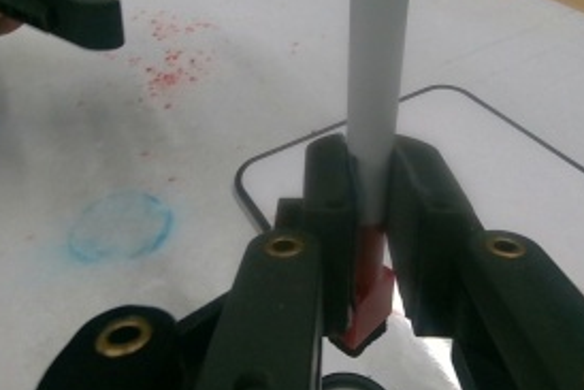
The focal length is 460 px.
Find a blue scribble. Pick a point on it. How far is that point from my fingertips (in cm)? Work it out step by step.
Where the fingertips would meet: pixel (365, 197), depth ≈ 11.2 cm
Blue scribble: pixel (124, 224), depth ≈ 22.4 cm
Forward = object depth − fingertip depth = 22.4 − 11.2 = 11.2 cm
Right of the fingertips ≈ -10.8 cm
Down from the fingertips ≈ 2.2 cm
Distance = √(forward² + right² + down²) = √(11.2² + (-10.8)² + 2.2²) = 15.7 cm
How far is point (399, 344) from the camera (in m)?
0.174
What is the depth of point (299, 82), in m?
0.313
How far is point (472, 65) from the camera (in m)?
0.328
